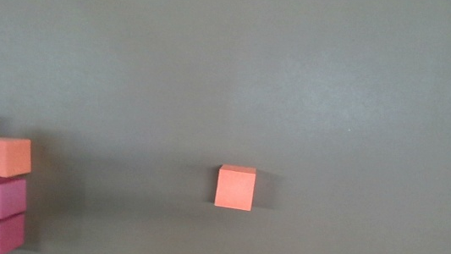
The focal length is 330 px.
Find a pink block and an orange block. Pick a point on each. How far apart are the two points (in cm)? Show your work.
Pink block: pixel (6, 194), depth: about 55.2 cm
Orange block: pixel (235, 179), depth: about 52.9 cm
Offset in the image plane: about 39.4 cm
Depth offset = 55.2 - 52.9 = 2.3 cm
Distance = sqrt(offset in the image plane^2 + depth offset^2) = sqrt(39.4^2 + 2.3^2) = 39.5 cm
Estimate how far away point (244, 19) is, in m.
0.546
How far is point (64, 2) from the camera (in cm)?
54.6
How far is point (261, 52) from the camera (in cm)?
55.4
